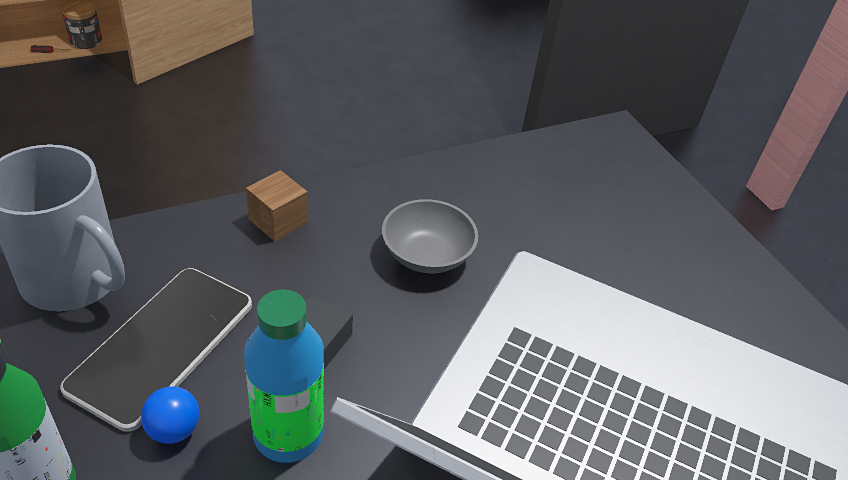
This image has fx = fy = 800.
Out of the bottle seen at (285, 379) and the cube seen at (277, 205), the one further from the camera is the cube.
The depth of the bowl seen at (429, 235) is 750 mm.
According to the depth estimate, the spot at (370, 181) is 803 mm from the camera.
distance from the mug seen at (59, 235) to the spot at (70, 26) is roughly 1724 mm
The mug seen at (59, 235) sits 601 mm from the camera.
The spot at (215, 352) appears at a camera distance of 638 mm.
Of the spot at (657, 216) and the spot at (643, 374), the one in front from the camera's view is the spot at (643, 374).
